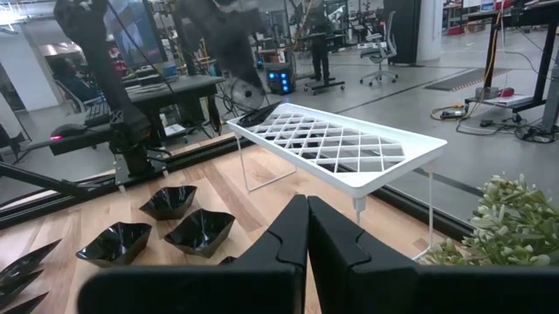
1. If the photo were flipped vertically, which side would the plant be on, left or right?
right
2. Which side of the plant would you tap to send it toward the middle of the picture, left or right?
right
